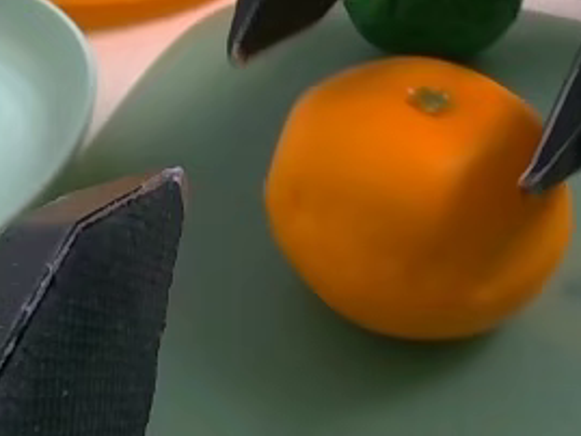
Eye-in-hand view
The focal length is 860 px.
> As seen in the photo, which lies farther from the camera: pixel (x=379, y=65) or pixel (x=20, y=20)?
pixel (x=20, y=20)
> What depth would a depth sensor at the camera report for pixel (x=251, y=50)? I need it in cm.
20.6
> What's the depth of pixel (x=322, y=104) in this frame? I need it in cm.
19.7
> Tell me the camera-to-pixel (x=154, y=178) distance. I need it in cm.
9.8
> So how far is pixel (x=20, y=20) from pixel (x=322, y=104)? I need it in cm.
15.2
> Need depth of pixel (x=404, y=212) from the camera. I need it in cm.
18.2
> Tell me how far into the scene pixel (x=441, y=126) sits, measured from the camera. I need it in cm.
18.6
